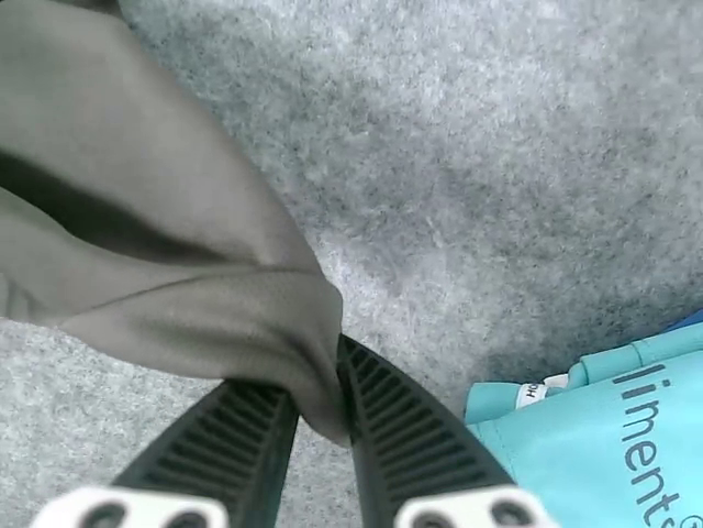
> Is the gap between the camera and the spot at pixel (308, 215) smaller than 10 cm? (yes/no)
No
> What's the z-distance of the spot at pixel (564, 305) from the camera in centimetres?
21.9
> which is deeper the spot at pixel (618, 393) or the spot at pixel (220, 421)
spot at pixel (618, 393)
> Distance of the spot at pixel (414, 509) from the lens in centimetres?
7.6
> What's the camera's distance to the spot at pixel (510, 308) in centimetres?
21.7
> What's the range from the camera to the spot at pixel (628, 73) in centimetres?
19.2
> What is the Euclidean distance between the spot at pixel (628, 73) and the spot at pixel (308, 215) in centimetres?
13.6
